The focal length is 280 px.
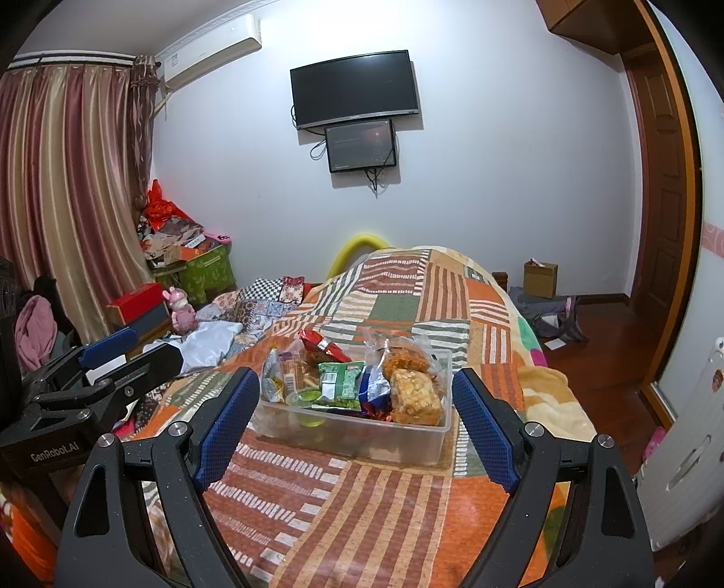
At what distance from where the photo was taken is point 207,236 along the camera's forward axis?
1866mm

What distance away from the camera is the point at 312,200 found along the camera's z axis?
66.59 inches

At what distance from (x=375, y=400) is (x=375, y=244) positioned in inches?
58.91

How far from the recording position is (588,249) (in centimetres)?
144.4

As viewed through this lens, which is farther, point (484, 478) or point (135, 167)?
point (135, 167)

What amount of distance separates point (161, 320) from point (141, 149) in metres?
1.53

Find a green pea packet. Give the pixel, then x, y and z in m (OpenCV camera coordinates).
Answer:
(340, 382), at (-0.016, 0.093, 0.308)

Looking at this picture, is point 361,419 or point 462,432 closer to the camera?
point 361,419

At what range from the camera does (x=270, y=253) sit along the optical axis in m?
1.90

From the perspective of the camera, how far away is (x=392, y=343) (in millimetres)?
360

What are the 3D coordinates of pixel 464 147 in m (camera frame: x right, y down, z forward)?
(0.652, -0.901, 1.384)

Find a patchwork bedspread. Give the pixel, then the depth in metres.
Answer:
(362, 511), 0.224 metres

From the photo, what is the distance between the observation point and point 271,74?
1342 mm

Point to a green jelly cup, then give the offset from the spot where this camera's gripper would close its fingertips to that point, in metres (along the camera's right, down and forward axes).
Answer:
[308, 398], offset (-0.057, 0.084, 0.197)

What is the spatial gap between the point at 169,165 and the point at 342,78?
59.76 inches

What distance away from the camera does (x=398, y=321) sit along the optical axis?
2.060 feet

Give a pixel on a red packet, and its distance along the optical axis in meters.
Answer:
(319, 344), 0.366 meters

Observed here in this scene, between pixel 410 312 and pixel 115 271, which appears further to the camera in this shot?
pixel 115 271

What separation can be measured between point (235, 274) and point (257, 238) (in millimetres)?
369

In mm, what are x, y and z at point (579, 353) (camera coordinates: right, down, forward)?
(1281, 302, 1189)

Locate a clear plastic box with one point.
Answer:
(358, 439)

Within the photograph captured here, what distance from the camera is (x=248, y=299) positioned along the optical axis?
121.8 cm
